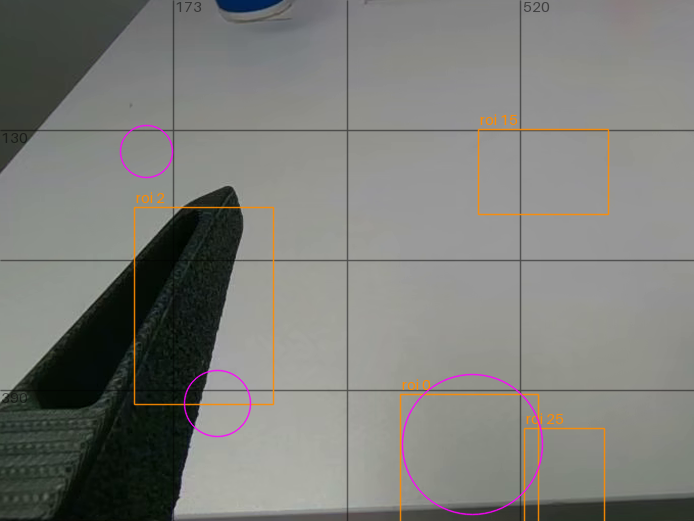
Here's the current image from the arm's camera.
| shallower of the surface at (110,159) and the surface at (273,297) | the surface at (273,297) |
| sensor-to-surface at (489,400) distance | 24.4 centimetres |
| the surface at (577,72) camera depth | 40.2 centimetres |
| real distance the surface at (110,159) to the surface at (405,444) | 27.5 centimetres |
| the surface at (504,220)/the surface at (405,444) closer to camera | the surface at (405,444) |
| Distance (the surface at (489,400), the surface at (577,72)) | 25.3 centimetres |
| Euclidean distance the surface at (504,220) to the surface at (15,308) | 23.4 centimetres |
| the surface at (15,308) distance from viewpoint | 33.4 centimetres |
